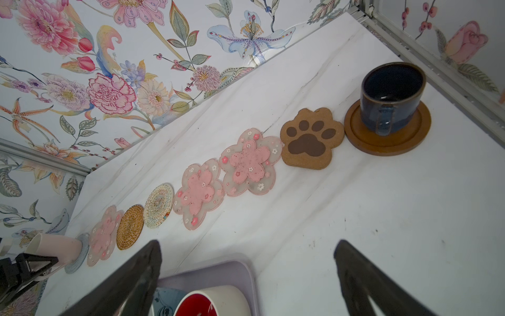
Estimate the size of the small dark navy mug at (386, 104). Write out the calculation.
Physical size ≈ 9.1 cm
Edges: (376, 133), (401, 62)
Size in pixels = √((401 − 376)² + (133 − 62)²) = 75 px
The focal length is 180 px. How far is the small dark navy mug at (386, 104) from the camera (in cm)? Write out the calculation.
Distance from the camera = focal length × physical size / size in pixels = 180 × 9.1 / 75 = 21.8 cm
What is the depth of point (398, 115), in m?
0.221
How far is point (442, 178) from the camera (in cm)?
22.8
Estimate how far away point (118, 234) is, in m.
0.493
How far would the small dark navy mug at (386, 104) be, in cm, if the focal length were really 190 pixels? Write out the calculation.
Distance from the camera = focal length × physical size / size in pixels = 190 × 9.1 / 75 = 23.1 cm
